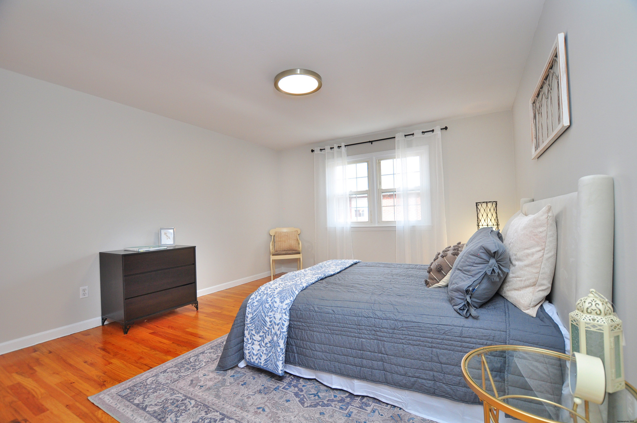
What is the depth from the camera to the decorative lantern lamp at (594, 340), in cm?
78.8
